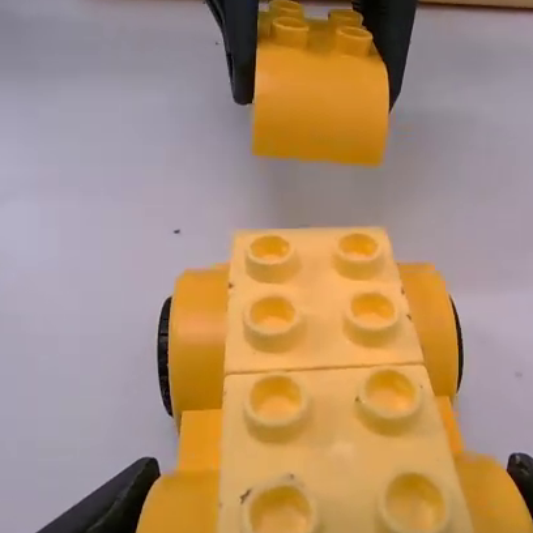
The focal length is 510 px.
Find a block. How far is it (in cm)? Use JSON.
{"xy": [344, 510], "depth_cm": 6.6}
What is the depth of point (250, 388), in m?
0.076
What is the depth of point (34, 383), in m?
0.122
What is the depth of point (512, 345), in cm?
13.8
